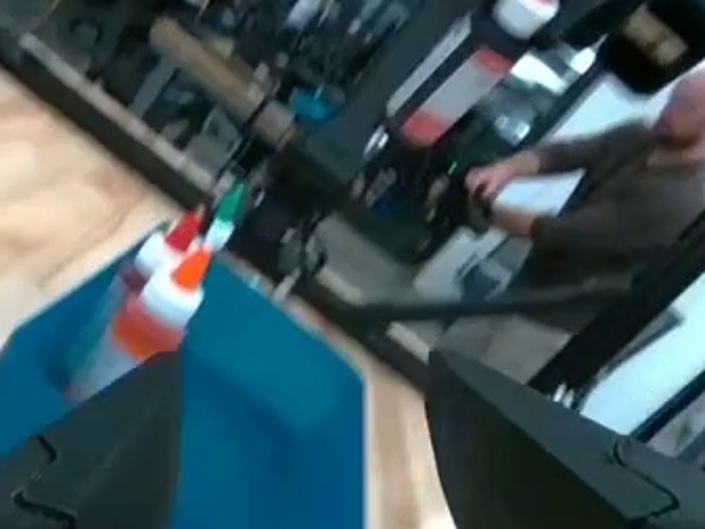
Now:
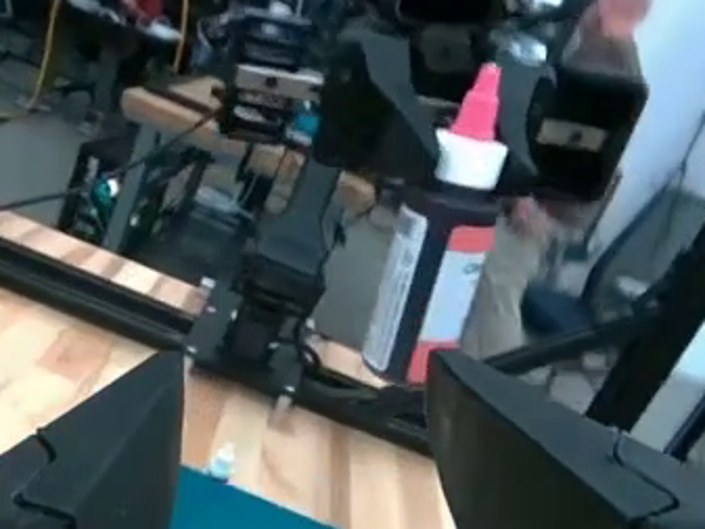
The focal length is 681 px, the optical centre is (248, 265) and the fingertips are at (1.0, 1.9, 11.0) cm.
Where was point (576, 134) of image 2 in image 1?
[662, 36]
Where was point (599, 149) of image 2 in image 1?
[671, 62]
